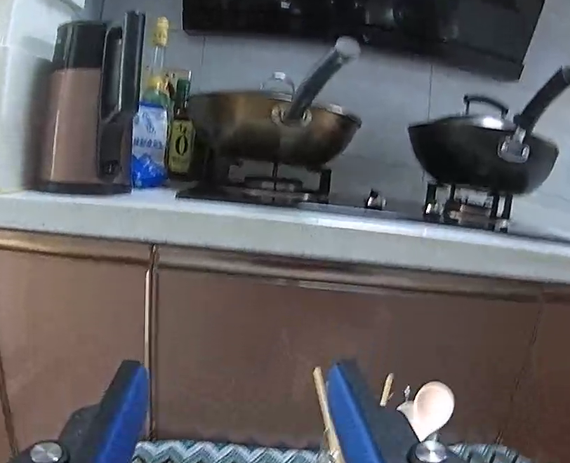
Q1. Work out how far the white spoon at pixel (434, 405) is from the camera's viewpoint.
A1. 43.4 cm

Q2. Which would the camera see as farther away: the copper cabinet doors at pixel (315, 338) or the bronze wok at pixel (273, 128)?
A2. the bronze wok

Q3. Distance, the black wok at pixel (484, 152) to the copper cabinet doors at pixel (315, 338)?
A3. 43.5 cm

